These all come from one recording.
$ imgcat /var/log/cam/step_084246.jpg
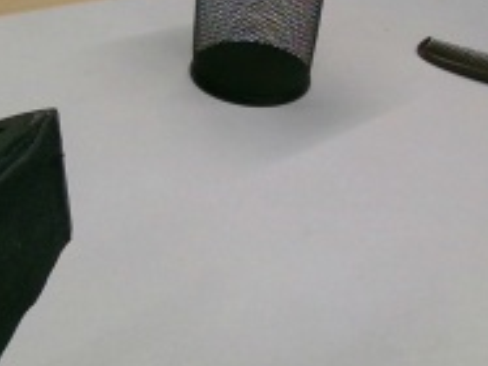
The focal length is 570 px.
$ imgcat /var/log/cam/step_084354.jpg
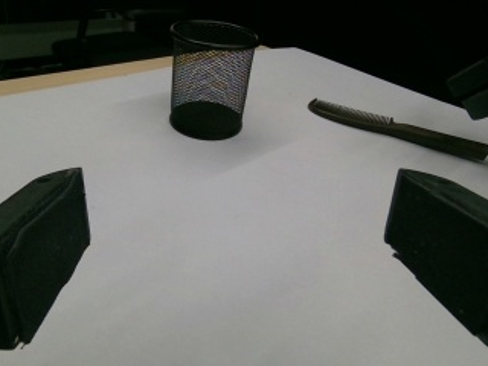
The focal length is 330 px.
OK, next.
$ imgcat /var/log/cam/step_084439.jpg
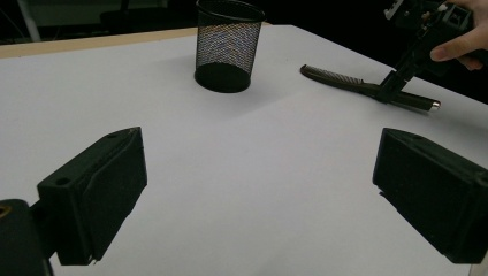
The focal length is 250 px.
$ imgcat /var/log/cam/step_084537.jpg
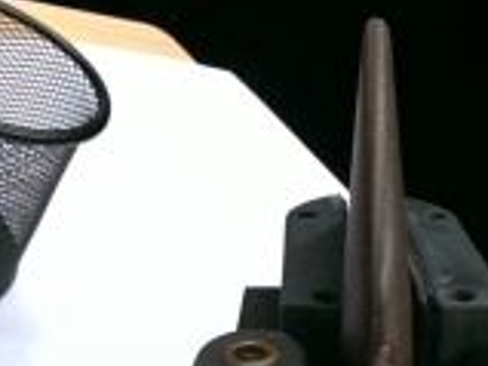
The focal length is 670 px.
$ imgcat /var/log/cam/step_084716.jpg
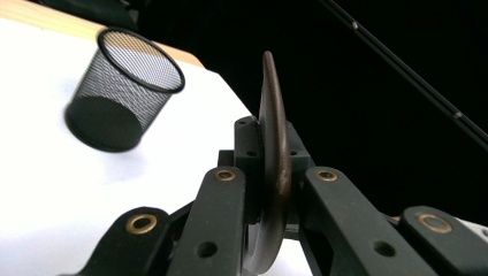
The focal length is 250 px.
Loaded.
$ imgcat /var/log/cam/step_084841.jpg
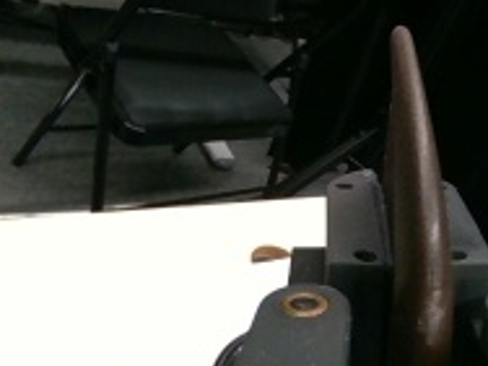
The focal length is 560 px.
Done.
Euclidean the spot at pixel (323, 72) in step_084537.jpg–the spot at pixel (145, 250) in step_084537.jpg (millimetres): 1066
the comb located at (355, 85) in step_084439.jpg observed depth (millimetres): 407
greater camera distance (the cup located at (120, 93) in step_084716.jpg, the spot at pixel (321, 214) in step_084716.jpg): cup located at (120, 93) in step_084716.jpg
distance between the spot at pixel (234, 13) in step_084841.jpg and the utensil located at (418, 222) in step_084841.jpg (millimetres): 991
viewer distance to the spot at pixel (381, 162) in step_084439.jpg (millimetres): 91
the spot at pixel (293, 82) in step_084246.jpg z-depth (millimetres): 359
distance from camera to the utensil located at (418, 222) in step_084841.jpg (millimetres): 79
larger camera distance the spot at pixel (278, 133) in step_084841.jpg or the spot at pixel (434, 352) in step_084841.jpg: spot at pixel (278, 133) in step_084841.jpg
